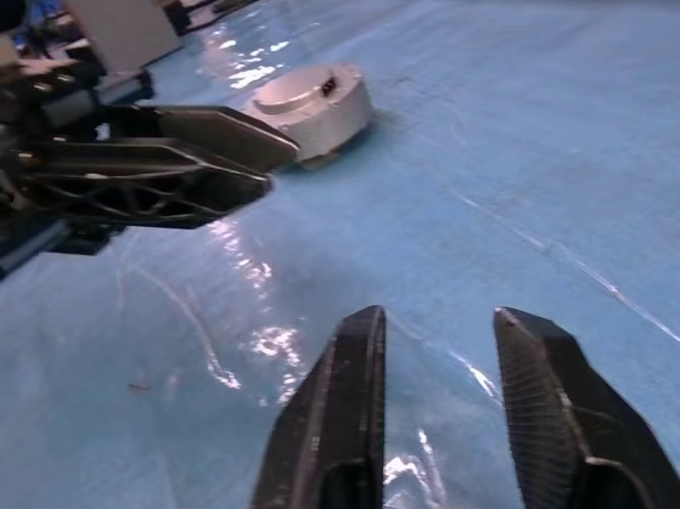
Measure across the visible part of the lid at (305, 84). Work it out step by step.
Real size ≈ 5.5 cm
Edge pixels: (256, 105), (333, 73)
Apparent size = √((333 − 256)² + (105 − 73)²) = 83 px
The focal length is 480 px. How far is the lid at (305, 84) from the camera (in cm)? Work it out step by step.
Distance from the camera = focal length × real size ÷ apparent size = 480 × 5.5 ÷ 83 = 31.8 cm
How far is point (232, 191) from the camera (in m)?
0.145
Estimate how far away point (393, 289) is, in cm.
21.1
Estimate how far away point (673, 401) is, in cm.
14.1
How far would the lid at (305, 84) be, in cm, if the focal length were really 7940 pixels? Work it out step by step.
Distance from the camera = focal length × real size ÷ apparent size = 7940 × 5.5 ÷ 83 = 526.1 cm
